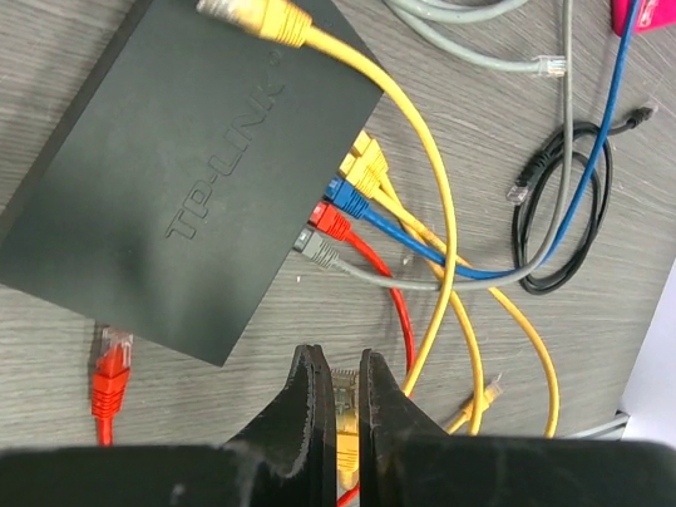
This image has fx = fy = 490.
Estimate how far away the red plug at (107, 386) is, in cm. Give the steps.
True size ~ 1.3 cm
Opposite edges: (93, 383), (125, 390)
Size in the image = sqrt((125 - 93)**2 + (390 - 383)**2) = 33 px
Distance from the camera = focal length * true size / size in the image = 490 * 1.3 / 33 = 19.3 cm
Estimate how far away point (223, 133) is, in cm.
19.0
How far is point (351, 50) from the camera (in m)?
0.202
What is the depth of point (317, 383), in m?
0.112
